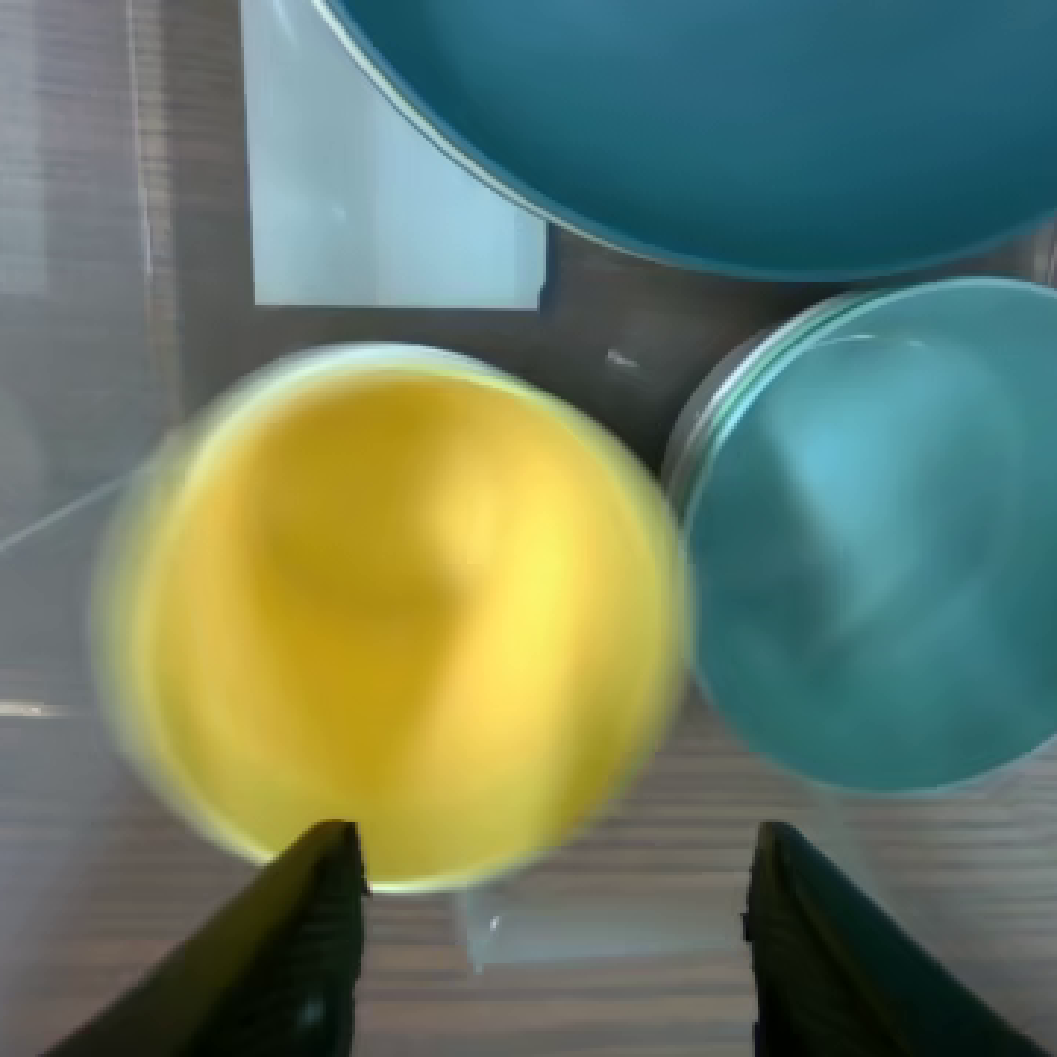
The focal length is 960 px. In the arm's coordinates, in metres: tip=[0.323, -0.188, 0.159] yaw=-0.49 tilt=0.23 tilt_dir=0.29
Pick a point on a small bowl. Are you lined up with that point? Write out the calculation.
Small bowl: at (330, 706)
Where the gripper would land: (494, 631)
Error right in the image ≈ -0.027 m
Error up in the image ≈ -0.012 m
Image right, in the arm's axes = (cos(yaw), sin(yaw)) = (cos(-0.49), sin(-0.49)) = (0.882, -0.471)
Image up, in the arm's axes = (-sin(yaw), cos(yaw)) = (0.471, 0.882)
Move = error right · image right + error up · image up = -0.027 · (0.882, -0.471) + (-0.012) · (0.471, 0.882) = (-0.029, 0.002) m
New position = tip + move = (0.323, -0.188) + (-0.029, 0.002) = (0.294, -0.186) m
Length of the move = √((-0.029)² + 0.002²) = 0.029 m
Lined up (within 0.02 m)? 0.029 ≥ 0.02, so no
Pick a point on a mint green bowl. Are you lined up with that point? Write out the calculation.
Mint green bowl: at (935, 474)
Where the gripper would land: (494, 631)
Error right in the image ≈ 0.131 m
Error up in the image ≈ -0.001 m
Image right, in the arm's axes = (cos(yaw), sin(yaw)) = (cos(-0.49), sin(-0.49)) = (0.882, -0.471)
Image up, in the arm's axes = (-sin(yaw), cos(yaw)) = (0.471, 0.882)
Move = error right · image right + error up · image up = 0.131 · (0.882, -0.471) + (-0.001) · (0.471, 0.882) = (0.115, -0.063) m
New position = tip + move = (0.323, -0.188) + (0.115, -0.063) = (0.438, -0.251) m
Length of the move = √(0.115² + (-0.063)²) = 0.131 m
Lined up (within 0.02 m)? 0.131 ≥ 0.02, so no
